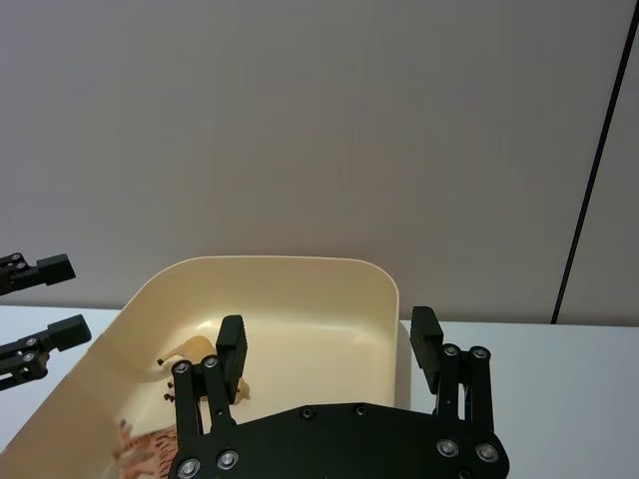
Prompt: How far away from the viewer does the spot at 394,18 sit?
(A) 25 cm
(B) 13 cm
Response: A

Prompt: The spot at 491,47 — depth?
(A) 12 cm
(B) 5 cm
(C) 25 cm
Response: C

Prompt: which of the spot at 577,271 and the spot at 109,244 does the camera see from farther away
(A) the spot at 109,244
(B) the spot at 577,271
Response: A

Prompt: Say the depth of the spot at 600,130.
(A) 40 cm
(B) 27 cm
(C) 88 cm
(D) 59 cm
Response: B

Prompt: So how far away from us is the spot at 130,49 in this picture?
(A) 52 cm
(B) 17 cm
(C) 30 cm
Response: C

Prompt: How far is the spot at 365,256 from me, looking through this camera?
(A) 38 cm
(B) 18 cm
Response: A

